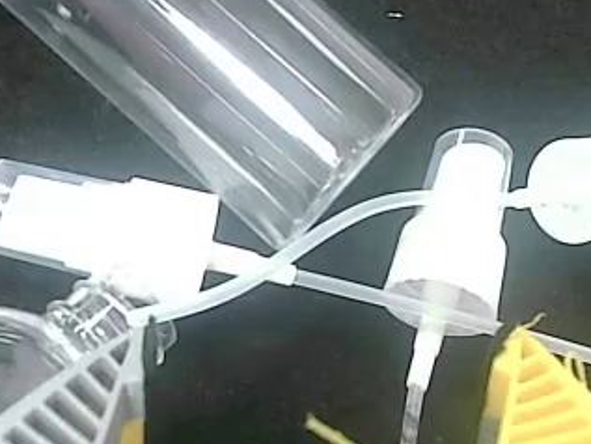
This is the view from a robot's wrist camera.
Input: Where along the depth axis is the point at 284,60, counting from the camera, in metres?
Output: ~0.164 m
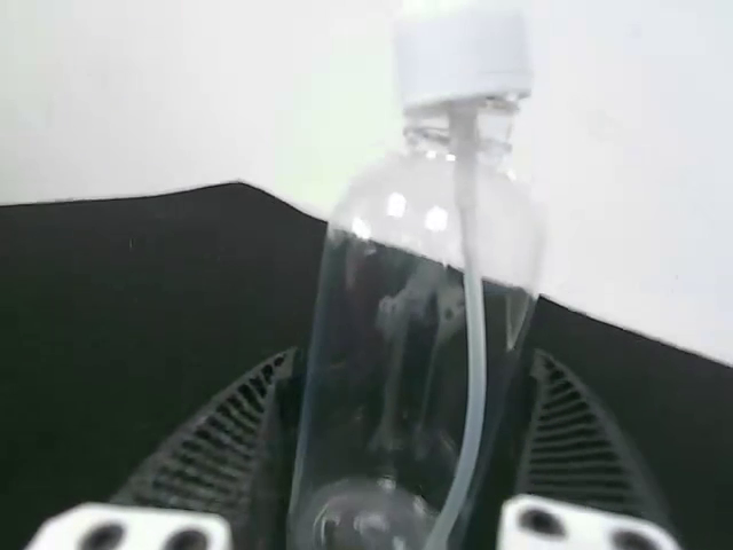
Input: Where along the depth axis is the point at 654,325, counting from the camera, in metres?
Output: ~0.303 m
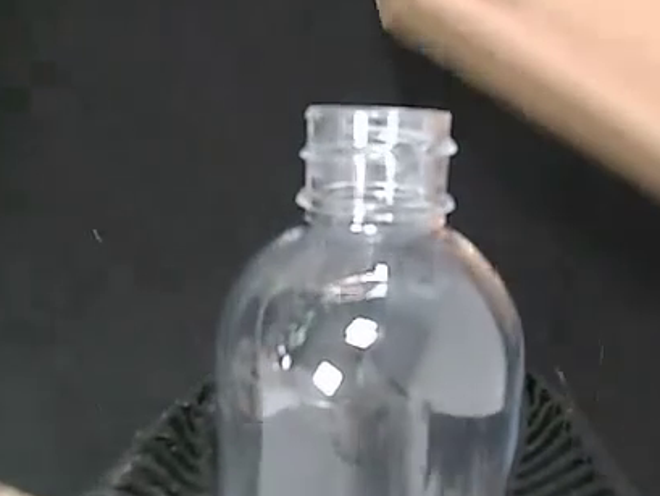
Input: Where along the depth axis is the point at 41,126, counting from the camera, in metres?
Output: ~0.200 m
